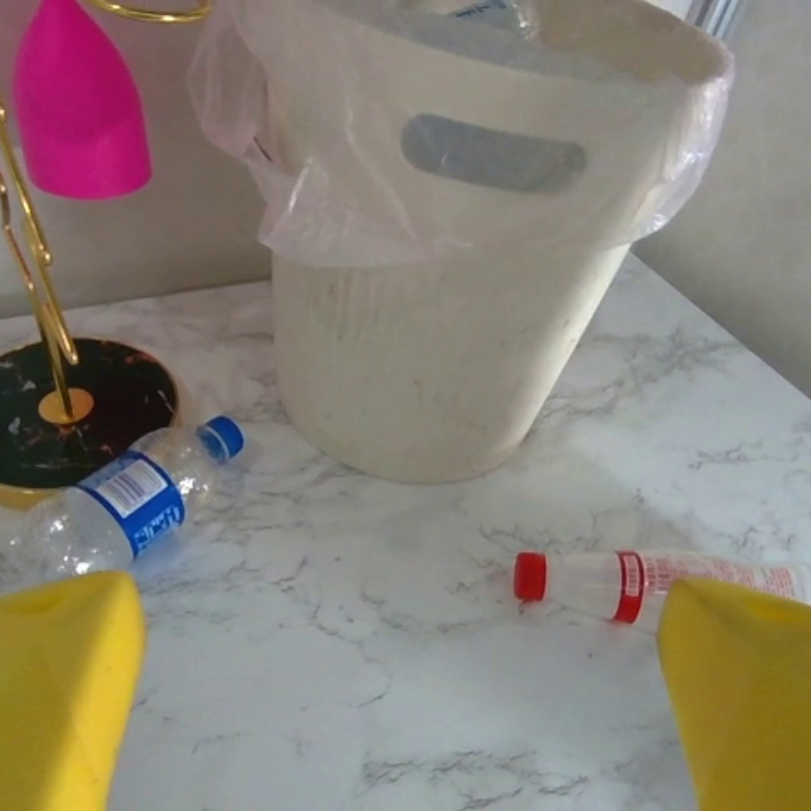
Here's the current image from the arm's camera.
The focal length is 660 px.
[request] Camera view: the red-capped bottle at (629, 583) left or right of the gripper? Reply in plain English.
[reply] Pretty sure it's right.
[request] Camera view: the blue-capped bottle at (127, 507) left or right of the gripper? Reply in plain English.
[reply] Pretty sure it's left.
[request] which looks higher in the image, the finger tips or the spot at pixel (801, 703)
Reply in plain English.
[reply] The finger tips are higher in the image.
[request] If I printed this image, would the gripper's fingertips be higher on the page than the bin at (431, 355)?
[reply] No.
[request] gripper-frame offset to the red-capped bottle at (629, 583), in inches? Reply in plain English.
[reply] Move 5.5 inches right, 8.9 inches down and 9.3 inches forward.
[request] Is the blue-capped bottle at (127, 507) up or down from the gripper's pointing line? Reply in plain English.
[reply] The gripper should go down.
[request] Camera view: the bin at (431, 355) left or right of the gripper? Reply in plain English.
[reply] Pretty sure it's right.
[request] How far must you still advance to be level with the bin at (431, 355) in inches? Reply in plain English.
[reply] Close to 11.8 inches.
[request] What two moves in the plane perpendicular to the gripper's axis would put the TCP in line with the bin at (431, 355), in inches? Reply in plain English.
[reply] The sideways and vertical offset from the gripper's axis to the bin at (431, 355) is 0.6 inches right and 4.0 inches down.
